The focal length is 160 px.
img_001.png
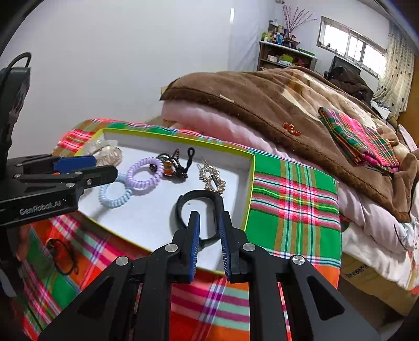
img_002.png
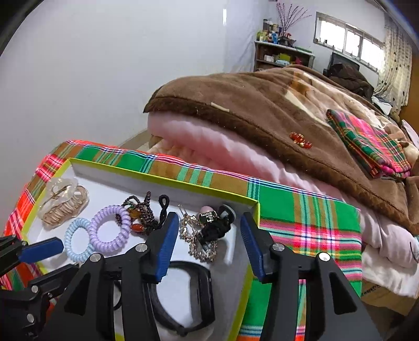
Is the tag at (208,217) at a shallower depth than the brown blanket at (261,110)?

Yes

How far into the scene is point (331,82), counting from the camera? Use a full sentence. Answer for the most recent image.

From the lens, point (331,82) is about 902 mm away.

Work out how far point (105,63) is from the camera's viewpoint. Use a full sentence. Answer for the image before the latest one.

Point (105,63) is at a depth of 589 mm.

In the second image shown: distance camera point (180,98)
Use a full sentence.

The distance from the camera to point (180,98) is 317 mm.

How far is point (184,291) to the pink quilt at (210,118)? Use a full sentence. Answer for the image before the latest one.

A string stretched from point (184,291) to the pink quilt at (210,118) would measure 341 mm.

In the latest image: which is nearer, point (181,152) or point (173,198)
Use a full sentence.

Measured from the camera, the closer of point (181,152) and point (173,198) is point (173,198).

